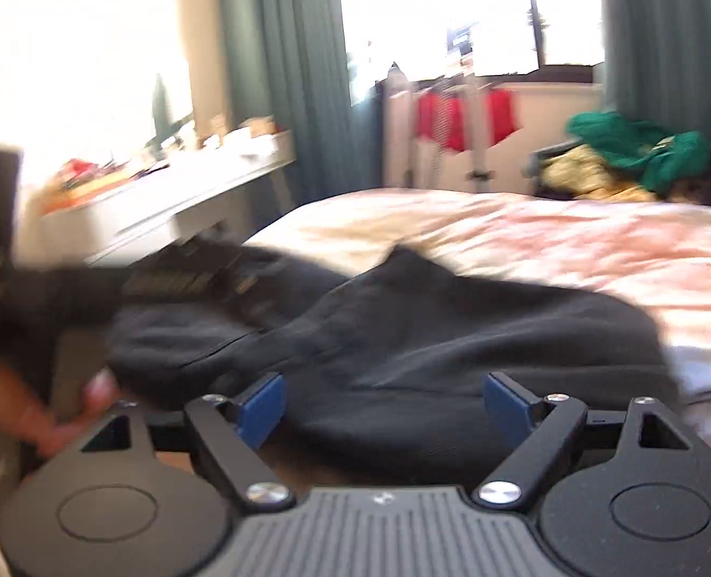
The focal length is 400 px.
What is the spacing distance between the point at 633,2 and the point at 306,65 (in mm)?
1564

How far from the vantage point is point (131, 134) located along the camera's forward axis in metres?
1.42

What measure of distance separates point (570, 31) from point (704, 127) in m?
0.76

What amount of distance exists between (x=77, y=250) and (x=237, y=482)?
1.30 metres

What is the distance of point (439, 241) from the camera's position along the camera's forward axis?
570 millimetres

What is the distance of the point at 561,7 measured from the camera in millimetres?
1328

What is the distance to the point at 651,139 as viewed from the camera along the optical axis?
120.3cm

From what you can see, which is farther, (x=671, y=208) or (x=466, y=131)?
(x=466, y=131)

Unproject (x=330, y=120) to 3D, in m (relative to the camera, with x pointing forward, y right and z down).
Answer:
(1.827, -0.133, -0.818)

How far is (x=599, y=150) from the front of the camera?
49.46 inches

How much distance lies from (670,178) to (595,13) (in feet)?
3.06

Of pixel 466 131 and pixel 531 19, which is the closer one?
pixel 466 131

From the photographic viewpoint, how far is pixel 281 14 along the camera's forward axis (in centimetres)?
166.2

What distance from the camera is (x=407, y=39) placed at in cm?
175.0

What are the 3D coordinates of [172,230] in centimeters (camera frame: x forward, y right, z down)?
(126.6, -63.4, -19.7)

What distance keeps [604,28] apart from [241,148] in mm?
1616

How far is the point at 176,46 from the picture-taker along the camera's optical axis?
5.104ft

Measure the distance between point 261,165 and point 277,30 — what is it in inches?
30.48

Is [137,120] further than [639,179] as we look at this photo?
Yes

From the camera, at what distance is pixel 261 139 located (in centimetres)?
170.5

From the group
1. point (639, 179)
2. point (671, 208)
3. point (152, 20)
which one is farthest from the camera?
point (152, 20)

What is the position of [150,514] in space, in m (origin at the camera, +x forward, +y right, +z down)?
(0.048, -0.032, 0.034)

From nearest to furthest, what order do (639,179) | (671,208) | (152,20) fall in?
(671,208)
(639,179)
(152,20)
